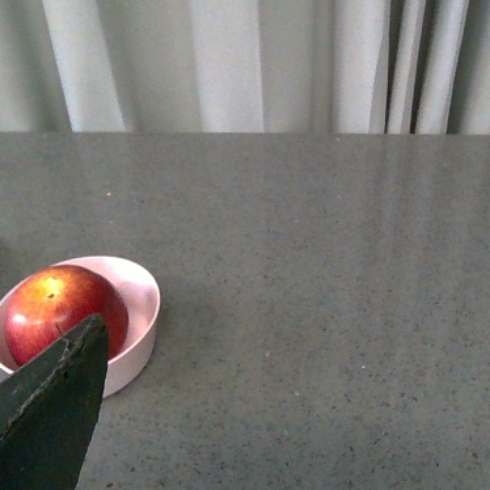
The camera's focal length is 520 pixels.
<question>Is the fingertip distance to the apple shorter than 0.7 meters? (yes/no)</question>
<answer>yes</answer>
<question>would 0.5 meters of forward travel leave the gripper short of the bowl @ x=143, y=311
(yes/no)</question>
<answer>no</answer>
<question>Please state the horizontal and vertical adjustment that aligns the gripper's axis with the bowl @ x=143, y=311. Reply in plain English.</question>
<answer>Go 0.115 meters left and 0.198 meters down.</answer>
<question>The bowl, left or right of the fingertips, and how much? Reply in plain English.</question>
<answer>Best guess: 0.115 meters left.</answer>
